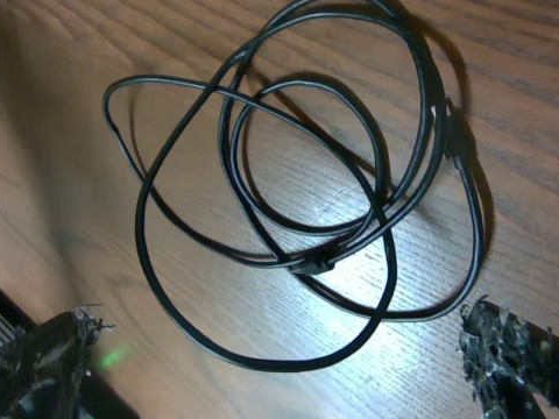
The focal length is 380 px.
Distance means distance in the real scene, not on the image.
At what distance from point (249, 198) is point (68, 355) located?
0.174 m

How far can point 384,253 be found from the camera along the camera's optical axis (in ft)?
0.724

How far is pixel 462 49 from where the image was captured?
0.576 ft

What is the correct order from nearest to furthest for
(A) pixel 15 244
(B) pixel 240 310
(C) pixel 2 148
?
(B) pixel 240 310, (C) pixel 2 148, (A) pixel 15 244

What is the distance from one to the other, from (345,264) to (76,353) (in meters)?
0.172

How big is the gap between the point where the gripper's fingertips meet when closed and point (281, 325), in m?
0.188

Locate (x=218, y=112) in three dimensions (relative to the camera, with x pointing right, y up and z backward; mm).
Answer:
(-41, 65, -253)

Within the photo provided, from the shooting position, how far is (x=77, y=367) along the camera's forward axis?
0.090 meters

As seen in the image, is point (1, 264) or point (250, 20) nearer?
point (250, 20)

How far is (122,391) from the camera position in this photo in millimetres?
423

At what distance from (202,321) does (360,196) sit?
0.599 ft

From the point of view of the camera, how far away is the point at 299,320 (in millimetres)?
266

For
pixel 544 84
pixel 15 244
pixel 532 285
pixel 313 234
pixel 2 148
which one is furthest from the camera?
pixel 15 244

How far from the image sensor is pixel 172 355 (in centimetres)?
35.3

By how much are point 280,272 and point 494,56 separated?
0.573 feet

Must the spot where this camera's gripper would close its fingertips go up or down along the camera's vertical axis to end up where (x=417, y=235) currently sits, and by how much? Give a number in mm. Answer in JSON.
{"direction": "up", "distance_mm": 20}

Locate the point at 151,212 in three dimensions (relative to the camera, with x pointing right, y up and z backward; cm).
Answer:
(-10.7, -0.2, -31.4)

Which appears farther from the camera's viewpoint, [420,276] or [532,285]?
[420,276]

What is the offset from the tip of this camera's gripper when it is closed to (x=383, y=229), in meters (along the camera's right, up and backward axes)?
(0.056, 0.024, -0.097)

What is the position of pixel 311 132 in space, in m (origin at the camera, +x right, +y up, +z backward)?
(0.018, 0.045, -0.219)

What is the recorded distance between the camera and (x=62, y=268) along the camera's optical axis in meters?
0.416

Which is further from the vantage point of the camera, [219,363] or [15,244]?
[15,244]

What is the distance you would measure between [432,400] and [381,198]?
13.1 cm

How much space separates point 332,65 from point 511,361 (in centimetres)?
17.0

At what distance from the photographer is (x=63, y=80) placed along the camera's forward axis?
32.4 cm

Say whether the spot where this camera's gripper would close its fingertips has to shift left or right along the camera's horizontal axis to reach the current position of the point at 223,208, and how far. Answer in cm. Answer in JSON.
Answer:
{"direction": "left", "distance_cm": 3.7}

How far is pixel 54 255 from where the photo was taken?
0.417 metres
